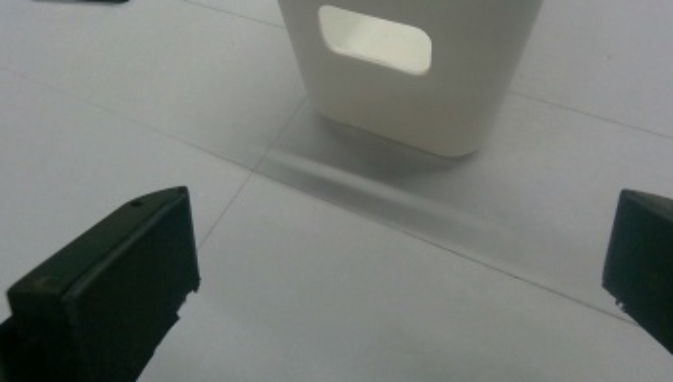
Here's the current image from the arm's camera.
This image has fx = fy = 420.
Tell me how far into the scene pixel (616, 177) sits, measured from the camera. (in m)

0.175 m.

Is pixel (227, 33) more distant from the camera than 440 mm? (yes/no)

No.

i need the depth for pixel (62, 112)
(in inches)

9.1 in.

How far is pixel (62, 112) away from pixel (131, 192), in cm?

7.5 cm.

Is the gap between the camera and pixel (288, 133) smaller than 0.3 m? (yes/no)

Yes.

